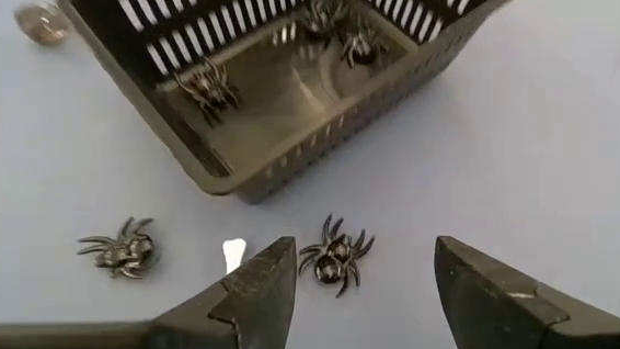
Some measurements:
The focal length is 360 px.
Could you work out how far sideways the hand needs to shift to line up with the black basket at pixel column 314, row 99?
20mm left.
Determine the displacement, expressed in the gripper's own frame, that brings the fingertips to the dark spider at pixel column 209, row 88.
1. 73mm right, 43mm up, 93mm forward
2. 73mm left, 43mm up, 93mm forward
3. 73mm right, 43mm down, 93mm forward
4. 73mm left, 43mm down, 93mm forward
2
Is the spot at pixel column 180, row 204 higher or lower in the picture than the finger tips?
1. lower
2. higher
2
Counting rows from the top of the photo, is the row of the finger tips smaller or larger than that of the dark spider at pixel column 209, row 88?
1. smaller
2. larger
2
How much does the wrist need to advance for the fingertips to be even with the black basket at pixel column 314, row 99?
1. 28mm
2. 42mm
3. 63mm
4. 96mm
4
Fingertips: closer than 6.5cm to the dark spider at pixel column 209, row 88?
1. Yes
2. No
2
